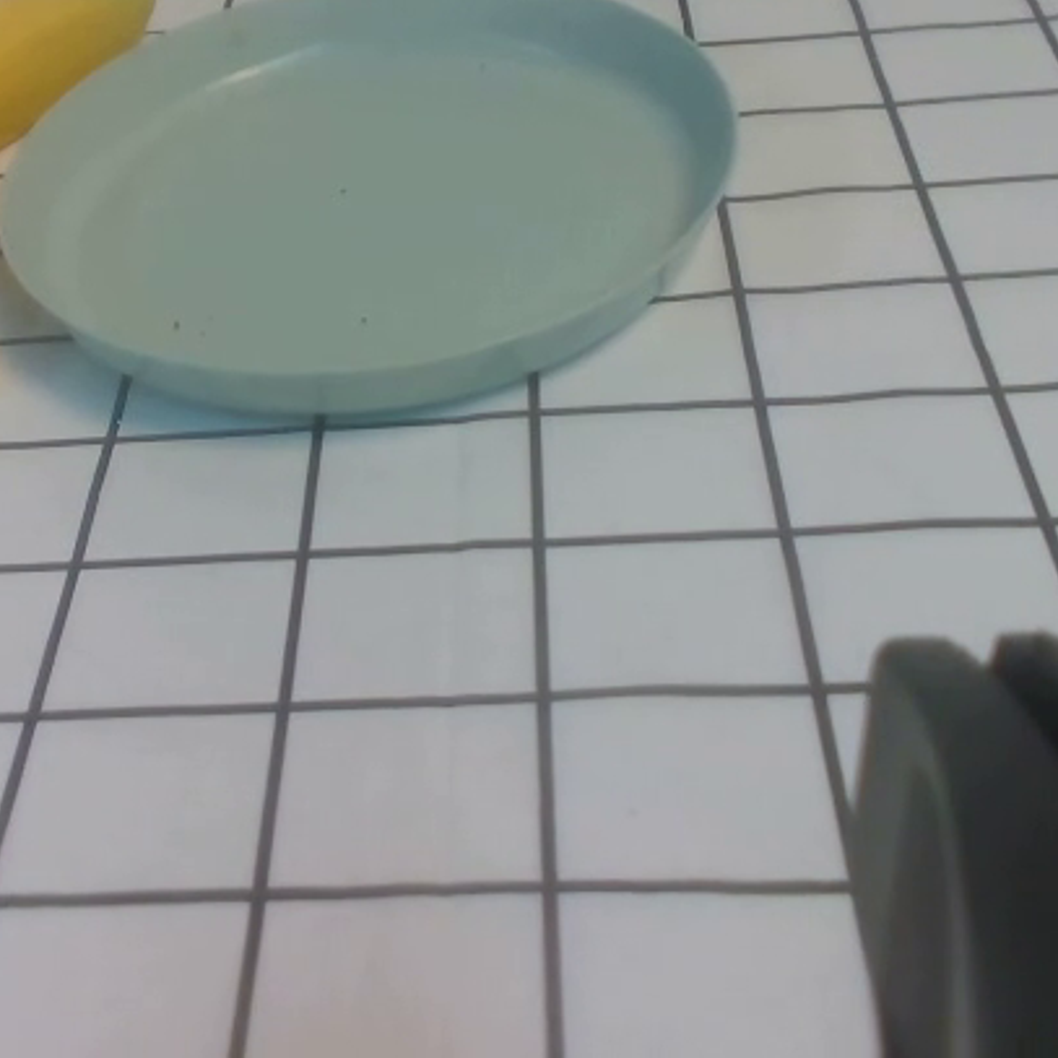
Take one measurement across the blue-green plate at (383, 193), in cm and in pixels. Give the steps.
Real size ≈ 18.1 cm
Edge pixels: (4, 249), (735, 144)
Size in the image = sqrt((735 - 4)^2 + (249 - 144)^2) = 739 px
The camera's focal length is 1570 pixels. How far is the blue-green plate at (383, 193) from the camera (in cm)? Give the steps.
Depth = focal length * real size / size in the image = 1570 * 18.1 / 739 = 38.5 cm
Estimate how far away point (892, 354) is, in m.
0.34
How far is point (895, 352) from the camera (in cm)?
34.4
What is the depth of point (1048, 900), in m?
0.08
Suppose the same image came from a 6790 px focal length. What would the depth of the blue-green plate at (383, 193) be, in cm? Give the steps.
Depth = focal length * real size / size in the image = 6790 * 18.1 / 739 = 166.3 cm
